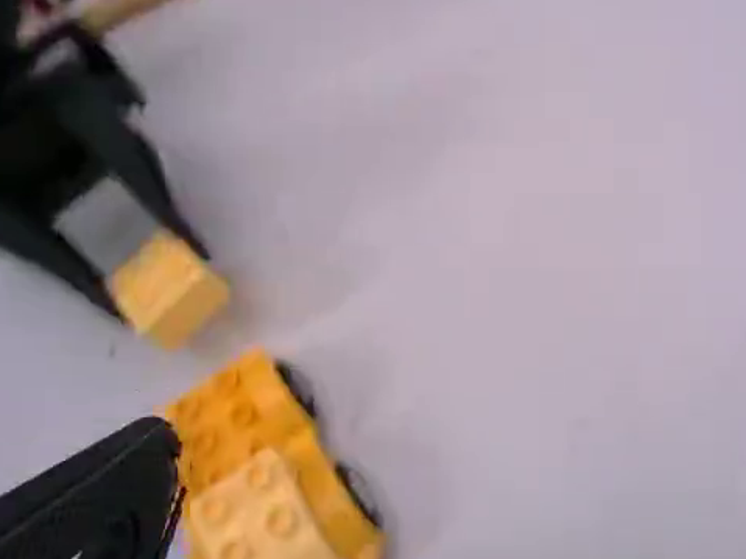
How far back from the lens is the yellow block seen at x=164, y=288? 8.8 inches
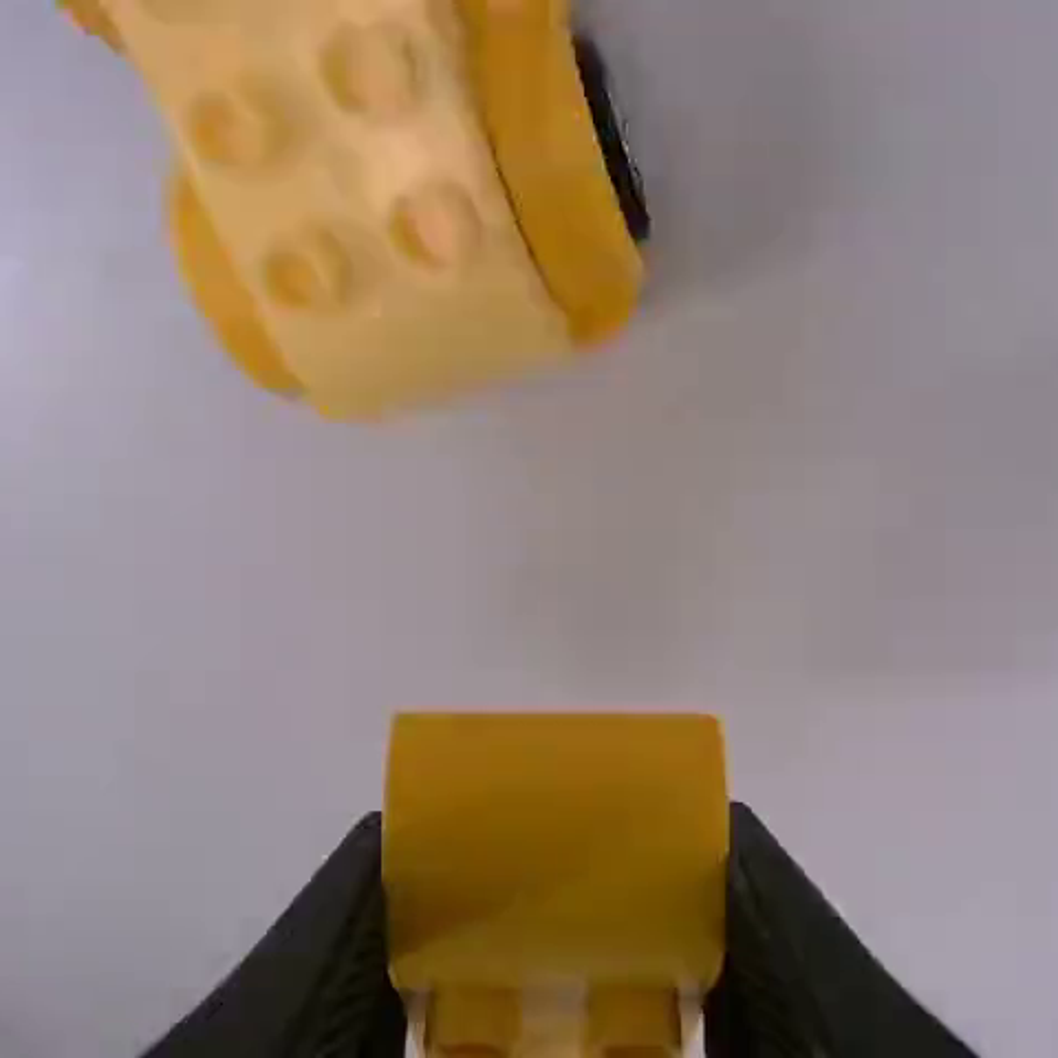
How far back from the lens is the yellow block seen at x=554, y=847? 3.1 inches
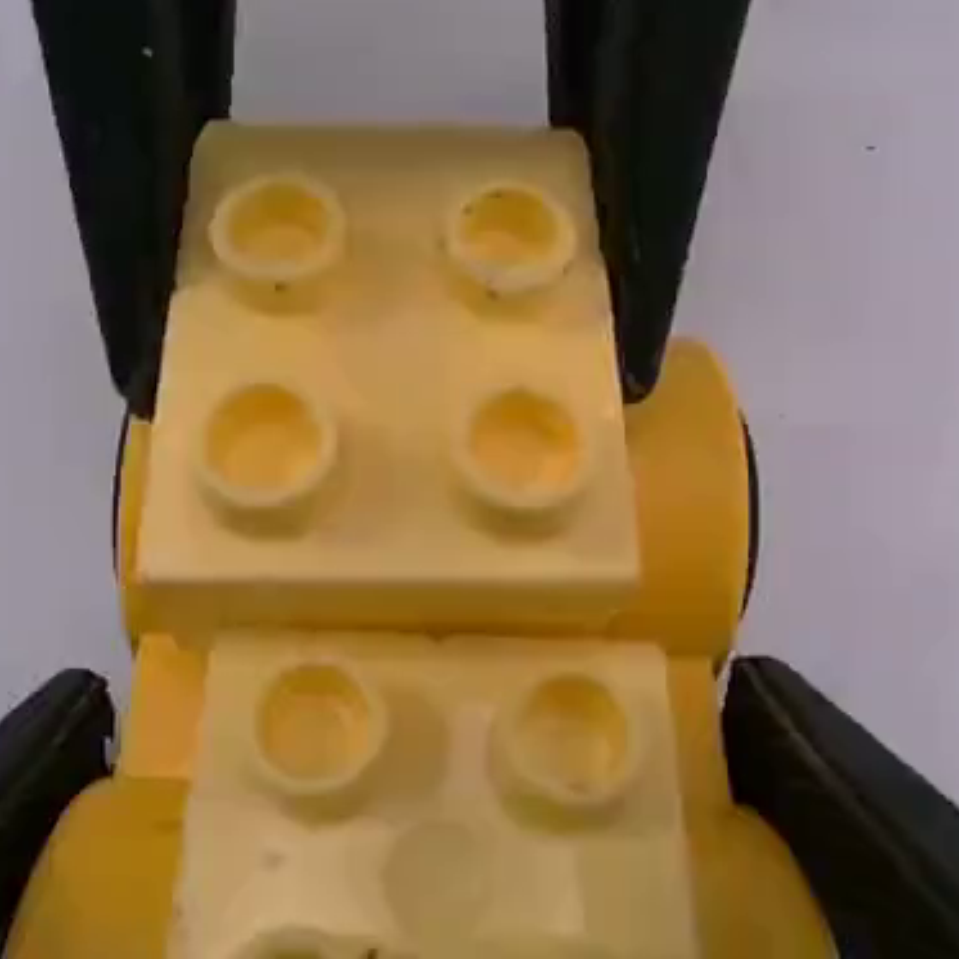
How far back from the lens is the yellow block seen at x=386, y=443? 2.7 inches
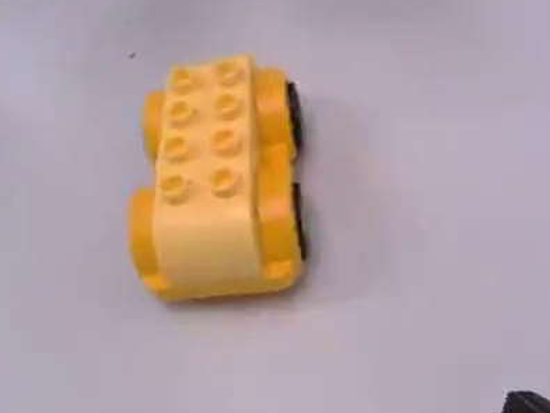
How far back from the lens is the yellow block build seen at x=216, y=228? 6.6 inches
